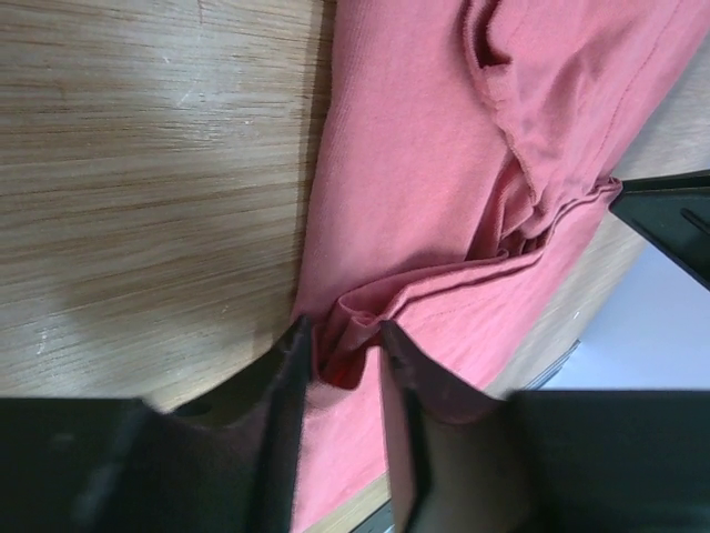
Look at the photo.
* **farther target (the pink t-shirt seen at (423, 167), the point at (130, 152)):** pink t-shirt seen at (423, 167)
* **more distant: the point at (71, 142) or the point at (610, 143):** point at (610, 143)
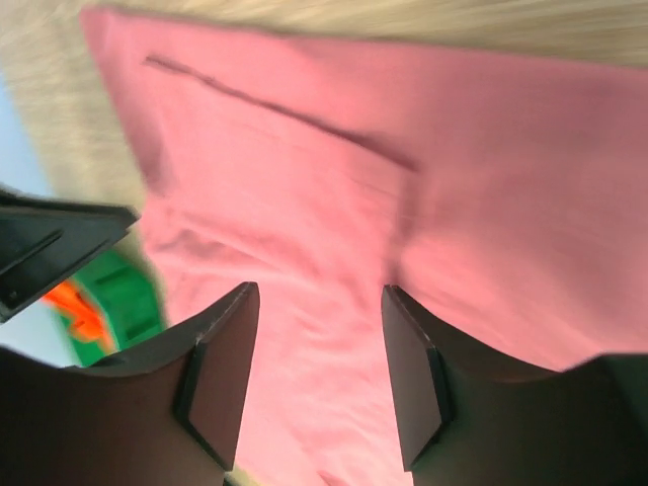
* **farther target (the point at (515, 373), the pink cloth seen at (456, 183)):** pink cloth seen at (456, 183)
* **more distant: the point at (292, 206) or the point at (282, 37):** point at (292, 206)
